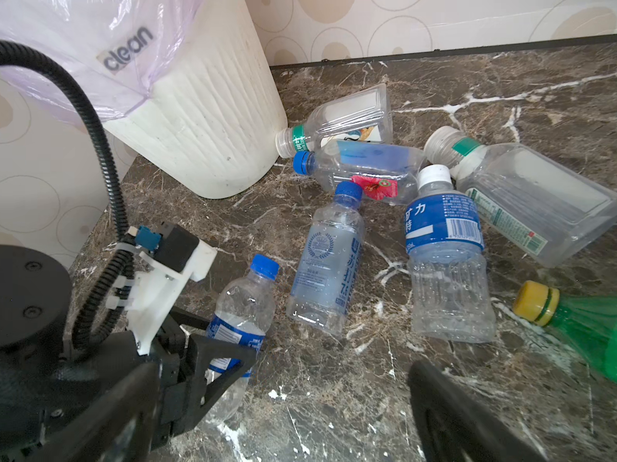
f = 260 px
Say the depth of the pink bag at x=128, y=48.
8.0 in
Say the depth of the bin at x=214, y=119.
11.7 in
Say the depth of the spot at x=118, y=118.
10.1 in
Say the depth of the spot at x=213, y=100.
11.1 in
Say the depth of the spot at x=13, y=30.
6.8 in
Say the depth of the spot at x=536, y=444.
8.8 in
